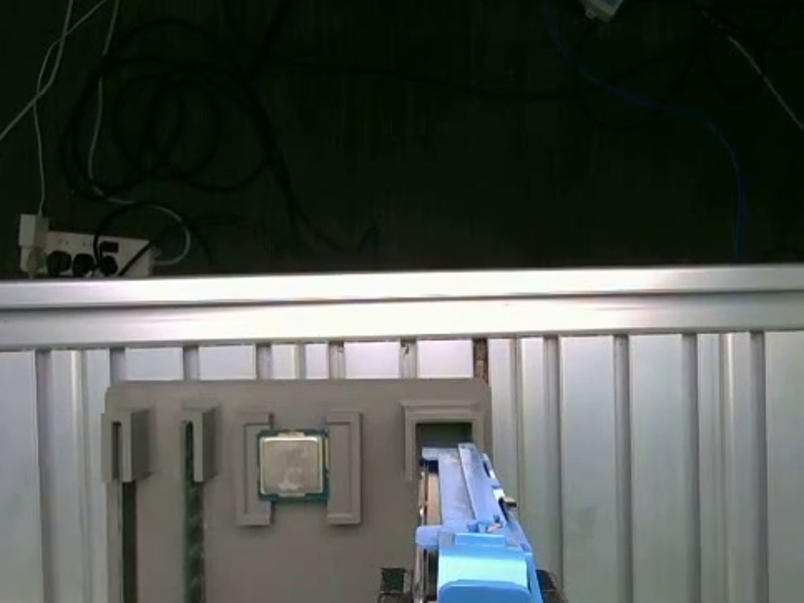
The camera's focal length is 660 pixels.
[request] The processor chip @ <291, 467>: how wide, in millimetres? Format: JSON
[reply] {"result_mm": 36}
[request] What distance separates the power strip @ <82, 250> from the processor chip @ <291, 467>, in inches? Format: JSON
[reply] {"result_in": 40}
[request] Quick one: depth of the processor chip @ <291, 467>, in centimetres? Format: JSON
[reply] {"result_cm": 34}
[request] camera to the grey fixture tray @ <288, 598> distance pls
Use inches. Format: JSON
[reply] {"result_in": 14}
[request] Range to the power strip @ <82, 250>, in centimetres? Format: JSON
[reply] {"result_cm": 116}
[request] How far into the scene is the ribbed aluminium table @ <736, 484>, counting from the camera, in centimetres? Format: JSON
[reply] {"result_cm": 38}
